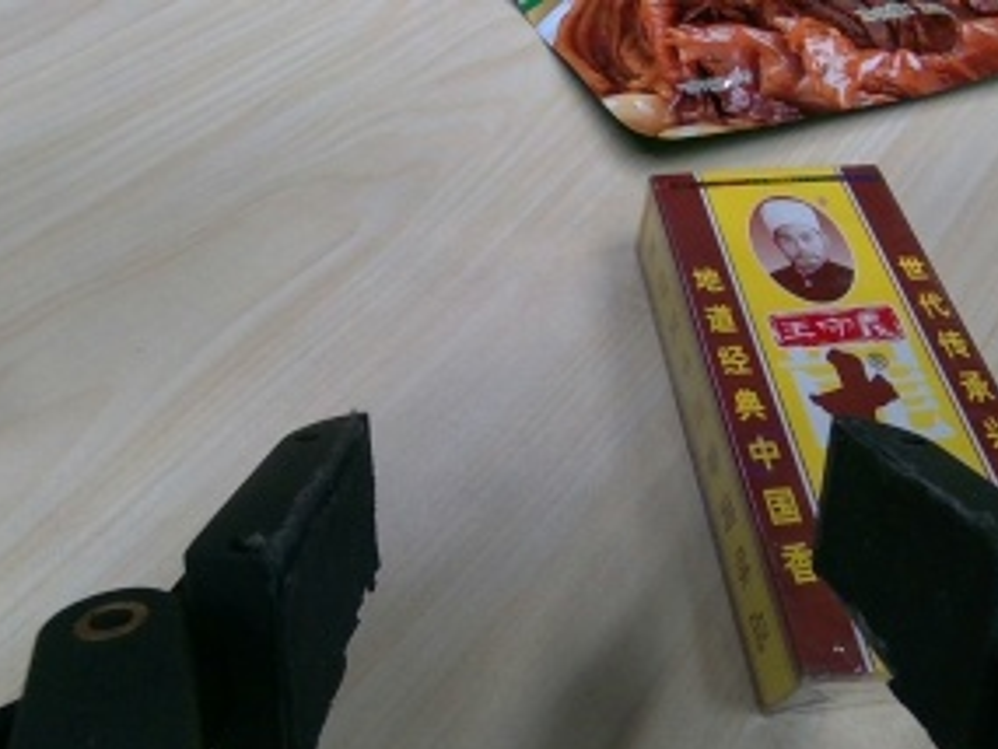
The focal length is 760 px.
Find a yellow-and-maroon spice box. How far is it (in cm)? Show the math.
Pixel: (807, 320)
Edge pixels: (691, 456), (992, 375)
Size in the image = √((992 - 691)² + (456 - 375)²) = 312 px
True size ≈ 6.2 cm
Distance from the camera = focal length · true size / size in the image = 760 · 6.2 / 312 = 15.1 cm
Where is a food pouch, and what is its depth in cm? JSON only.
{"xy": [695, 64], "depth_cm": 22.9}
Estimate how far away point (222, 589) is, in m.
0.068
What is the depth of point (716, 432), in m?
0.151
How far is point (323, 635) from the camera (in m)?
0.078
